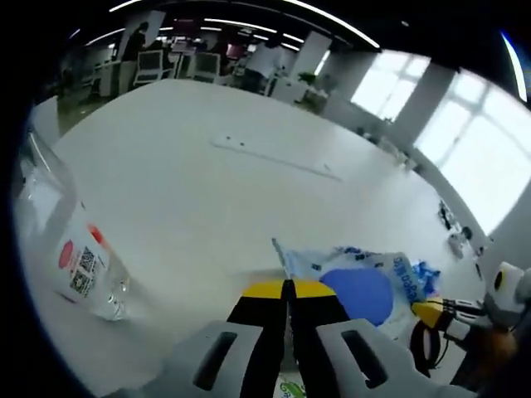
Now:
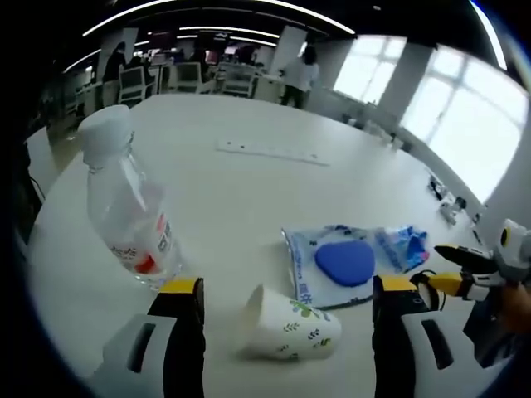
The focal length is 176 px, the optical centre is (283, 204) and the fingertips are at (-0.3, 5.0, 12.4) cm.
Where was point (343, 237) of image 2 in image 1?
[353, 263]
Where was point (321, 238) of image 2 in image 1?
[327, 262]
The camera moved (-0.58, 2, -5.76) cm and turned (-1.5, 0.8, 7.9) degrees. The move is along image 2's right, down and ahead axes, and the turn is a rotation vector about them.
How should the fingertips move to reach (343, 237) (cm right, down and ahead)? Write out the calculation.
In image 1: (353, 263)
Lens distortion: too large to triangulate
Depth by eye ≈ 27.4 cm
Right of the camera ≈ 9.8 cm
Down from the camera ≈ 5.4 cm
Offset = (right, down, depth) − fingertips = (9.8, 5.4, 27.4) − (-0.3, 5.0, 12.4) = (10.1, 0.4, 15.0) cm
If I closed now, would that point be between the fingertips? no
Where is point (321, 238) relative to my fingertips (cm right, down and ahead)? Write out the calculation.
In image 1: (327, 262)
Lens distortion: too large to triangulate
Depth by eye ≈ 25.9 cm
Right of the camera ≈ 5.8 cm
Down from the camera ≈ 5.1 cm
Offset = (right, down, depth) − fingertips = (5.8, 5.1, 25.9) − (-0.3, 5.0, 12.4) = (6.1, 0.1, 13.5) cm
If I closed now, would that point be between the fingertips? no
